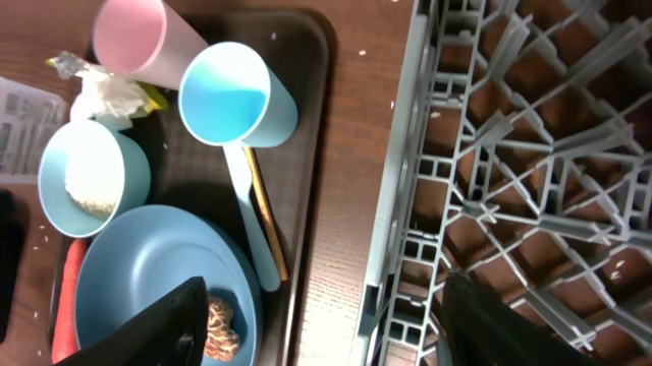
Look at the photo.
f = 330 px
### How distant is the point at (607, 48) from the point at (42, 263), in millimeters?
About 619 mm.

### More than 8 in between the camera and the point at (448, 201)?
Yes.

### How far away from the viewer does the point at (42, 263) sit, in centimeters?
About 41.2 cm.

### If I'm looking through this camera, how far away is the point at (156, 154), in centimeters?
About 36.0 cm.

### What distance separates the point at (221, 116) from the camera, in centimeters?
About 27.5 cm.

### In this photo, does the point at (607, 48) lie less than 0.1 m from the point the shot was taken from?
No.

